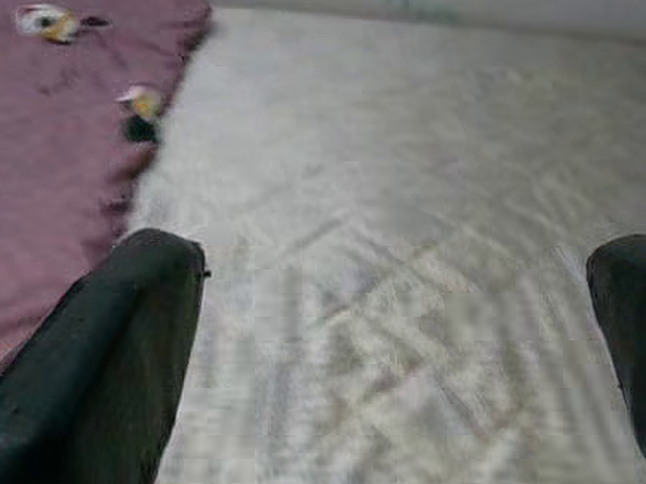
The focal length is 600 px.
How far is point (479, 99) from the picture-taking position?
0.993 meters

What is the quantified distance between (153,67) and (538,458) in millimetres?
755

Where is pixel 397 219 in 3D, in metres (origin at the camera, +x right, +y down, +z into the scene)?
(0.090, -0.027, 0.721)

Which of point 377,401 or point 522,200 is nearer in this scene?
point 377,401

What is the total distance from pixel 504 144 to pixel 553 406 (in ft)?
1.525

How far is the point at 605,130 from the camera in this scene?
94.3 cm

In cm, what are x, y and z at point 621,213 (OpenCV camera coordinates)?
(38.7, -3.6, 76.3)

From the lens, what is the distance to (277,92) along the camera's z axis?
0.955 metres

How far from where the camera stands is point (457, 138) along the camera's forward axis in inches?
34.95

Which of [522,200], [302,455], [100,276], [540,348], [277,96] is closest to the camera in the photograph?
[100,276]

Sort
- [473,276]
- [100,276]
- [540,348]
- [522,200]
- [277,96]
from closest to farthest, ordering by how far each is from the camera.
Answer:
[100,276] → [540,348] → [473,276] → [522,200] → [277,96]

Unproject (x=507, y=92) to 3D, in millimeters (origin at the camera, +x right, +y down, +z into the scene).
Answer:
(322, -261, 1029)

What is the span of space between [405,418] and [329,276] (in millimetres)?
182

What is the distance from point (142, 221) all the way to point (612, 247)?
641mm

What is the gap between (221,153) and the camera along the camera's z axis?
31.86 inches

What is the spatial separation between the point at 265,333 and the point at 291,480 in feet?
0.481

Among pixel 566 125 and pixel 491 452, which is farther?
pixel 566 125

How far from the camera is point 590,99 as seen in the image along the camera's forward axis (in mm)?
1030

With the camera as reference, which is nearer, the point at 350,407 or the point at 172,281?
the point at 172,281

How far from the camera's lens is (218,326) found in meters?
0.575

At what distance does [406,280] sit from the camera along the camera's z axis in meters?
0.639

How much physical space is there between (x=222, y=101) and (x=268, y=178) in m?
0.218

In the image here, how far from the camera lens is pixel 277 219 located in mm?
706
